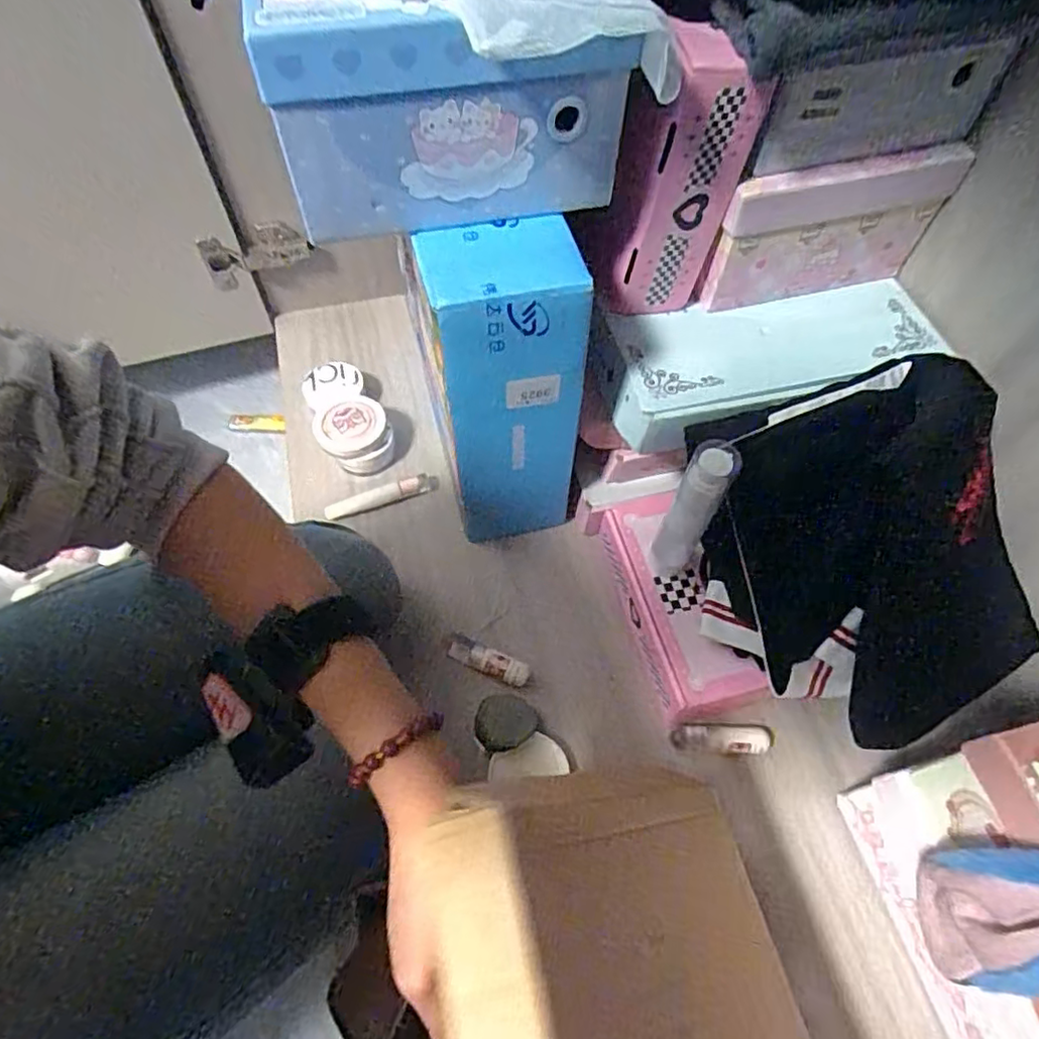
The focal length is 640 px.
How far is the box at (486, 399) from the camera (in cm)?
52.5
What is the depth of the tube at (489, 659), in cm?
55.8
